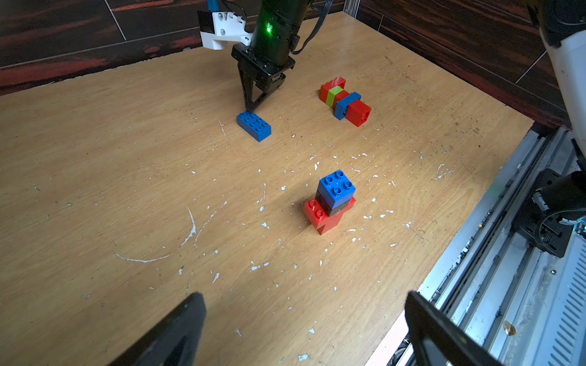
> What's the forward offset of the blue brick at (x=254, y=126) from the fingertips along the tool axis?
Around 32.5 centimetres forward.
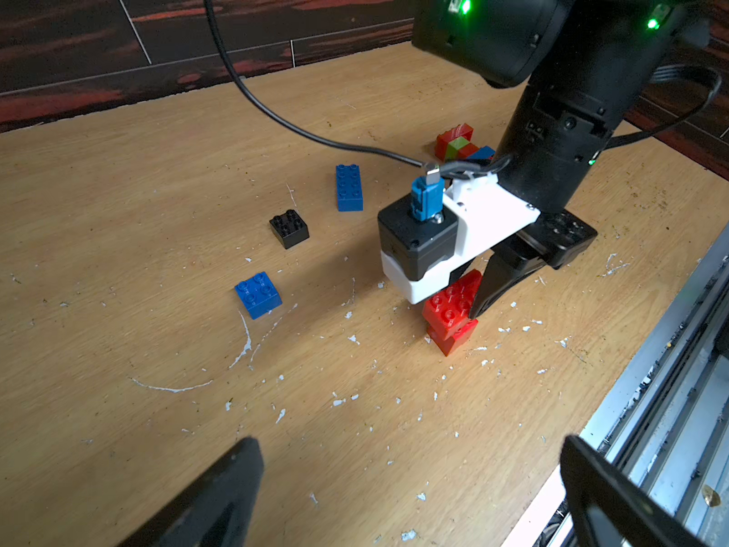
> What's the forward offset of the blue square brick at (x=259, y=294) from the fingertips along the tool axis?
Around 19.9 centimetres forward.
